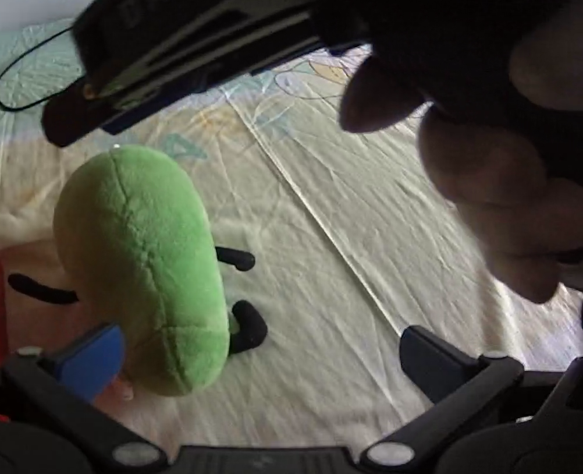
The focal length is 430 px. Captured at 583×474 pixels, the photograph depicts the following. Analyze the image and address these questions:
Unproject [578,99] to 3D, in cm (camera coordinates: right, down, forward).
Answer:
(5.4, -2.5, 6.5)

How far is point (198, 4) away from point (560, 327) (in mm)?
295

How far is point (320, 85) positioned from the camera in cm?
41.0

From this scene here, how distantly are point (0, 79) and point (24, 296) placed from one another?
28.9 cm

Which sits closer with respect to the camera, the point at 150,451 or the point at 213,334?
the point at 150,451

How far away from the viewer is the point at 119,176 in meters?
0.181

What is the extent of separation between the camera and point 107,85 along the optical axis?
8.1 centimetres

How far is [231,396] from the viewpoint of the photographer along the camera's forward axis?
197 mm

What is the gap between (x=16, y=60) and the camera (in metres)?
0.377

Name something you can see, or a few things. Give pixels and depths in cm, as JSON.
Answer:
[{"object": "green bean-shaped plush", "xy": [142, 266], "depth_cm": 16.9}]

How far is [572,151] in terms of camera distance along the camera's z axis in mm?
78

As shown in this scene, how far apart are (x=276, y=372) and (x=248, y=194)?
0.422 ft

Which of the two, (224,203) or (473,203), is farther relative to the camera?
(224,203)

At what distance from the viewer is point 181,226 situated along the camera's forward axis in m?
0.185

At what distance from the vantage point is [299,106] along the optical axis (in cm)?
37.7

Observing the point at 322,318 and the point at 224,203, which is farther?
the point at 224,203

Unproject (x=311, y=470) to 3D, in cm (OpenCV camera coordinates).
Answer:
(0.3, 3.5, 5.8)

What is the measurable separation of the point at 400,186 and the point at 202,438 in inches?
9.01
